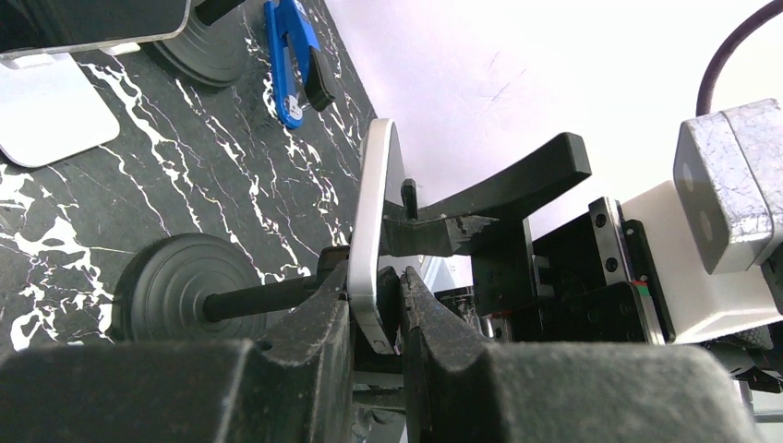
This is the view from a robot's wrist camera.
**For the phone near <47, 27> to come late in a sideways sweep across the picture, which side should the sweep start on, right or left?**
right

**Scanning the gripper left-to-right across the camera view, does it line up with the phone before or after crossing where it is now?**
before

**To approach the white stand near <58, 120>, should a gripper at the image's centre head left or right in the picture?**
left

